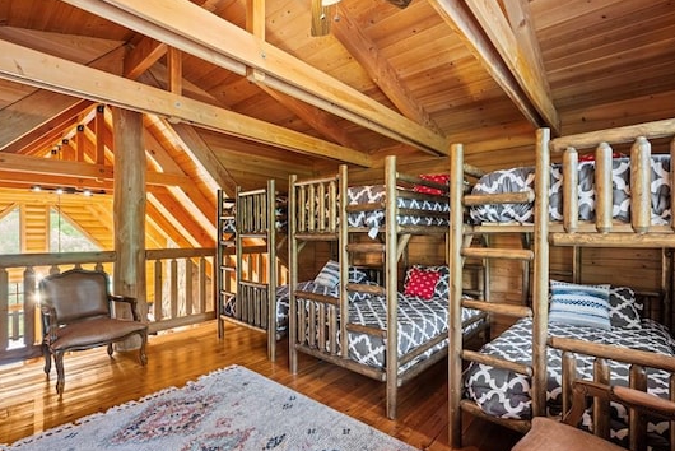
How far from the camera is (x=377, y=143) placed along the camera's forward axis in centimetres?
483

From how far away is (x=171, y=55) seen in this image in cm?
315

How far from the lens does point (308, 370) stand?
303 centimetres

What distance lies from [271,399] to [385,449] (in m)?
0.99

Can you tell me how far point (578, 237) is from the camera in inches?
57.2

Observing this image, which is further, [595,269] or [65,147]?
[65,147]

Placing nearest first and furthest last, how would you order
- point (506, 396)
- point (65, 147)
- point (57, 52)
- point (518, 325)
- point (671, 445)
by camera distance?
1. point (671, 445)
2. point (506, 396)
3. point (518, 325)
4. point (57, 52)
5. point (65, 147)

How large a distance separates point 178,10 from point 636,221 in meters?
2.47

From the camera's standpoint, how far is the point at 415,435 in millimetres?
2043

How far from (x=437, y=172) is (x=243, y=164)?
2.91 m

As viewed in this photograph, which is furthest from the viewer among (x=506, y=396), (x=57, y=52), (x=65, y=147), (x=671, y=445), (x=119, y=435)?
(x=65, y=147)

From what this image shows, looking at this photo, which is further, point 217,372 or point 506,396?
point 217,372

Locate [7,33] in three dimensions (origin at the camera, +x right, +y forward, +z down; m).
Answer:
(-2.81, 2.83, -1.63)

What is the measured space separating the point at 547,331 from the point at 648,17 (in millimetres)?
2539

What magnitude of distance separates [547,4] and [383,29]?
1371 mm

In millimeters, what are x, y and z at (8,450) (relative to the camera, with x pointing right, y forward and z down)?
(-1948, 1936, 1336)

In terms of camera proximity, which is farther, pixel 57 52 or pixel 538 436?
pixel 57 52

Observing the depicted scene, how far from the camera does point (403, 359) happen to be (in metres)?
2.31

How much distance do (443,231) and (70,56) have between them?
4050 mm

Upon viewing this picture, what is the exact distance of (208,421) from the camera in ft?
7.22

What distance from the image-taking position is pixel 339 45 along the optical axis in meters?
3.45

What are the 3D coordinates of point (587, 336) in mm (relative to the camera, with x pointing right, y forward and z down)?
(1835, 2247, 817)

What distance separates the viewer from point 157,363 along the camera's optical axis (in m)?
3.20
